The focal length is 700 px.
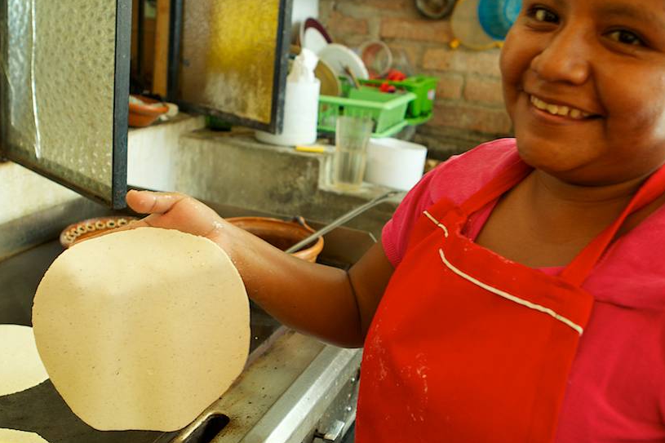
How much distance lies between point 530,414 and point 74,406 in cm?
64

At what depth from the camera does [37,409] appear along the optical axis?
1.11m

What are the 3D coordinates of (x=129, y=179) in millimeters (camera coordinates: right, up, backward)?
(-673, 141, -2277)

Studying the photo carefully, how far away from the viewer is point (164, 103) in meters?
2.59

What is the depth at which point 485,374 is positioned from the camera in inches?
32.0

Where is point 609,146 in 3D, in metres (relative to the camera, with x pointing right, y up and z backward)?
(0.30, 0.08, -0.78)

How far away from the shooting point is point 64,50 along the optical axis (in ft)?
4.92

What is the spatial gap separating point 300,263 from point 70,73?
0.72 m

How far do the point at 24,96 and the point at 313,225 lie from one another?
2.68 ft

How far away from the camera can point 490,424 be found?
791 millimetres

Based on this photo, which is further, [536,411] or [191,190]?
[191,190]

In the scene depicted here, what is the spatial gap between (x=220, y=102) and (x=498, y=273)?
1.89 m

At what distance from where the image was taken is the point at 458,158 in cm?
109

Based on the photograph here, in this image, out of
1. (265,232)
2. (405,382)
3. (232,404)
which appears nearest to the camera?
(405,382)

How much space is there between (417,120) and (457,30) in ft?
1.98

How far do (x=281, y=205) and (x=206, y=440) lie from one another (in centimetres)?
161

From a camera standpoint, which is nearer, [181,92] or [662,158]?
[662,158]

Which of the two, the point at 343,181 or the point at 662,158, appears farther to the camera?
the point at 343,181

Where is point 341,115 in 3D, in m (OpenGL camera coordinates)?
(0.03, 0.43, -2.86)

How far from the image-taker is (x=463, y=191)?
1.02 m

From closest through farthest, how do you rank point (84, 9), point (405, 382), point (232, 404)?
point (405, 382) → point (232, 404) → point (84, 9)

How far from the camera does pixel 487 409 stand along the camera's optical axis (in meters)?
0.80

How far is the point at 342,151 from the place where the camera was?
260 cm
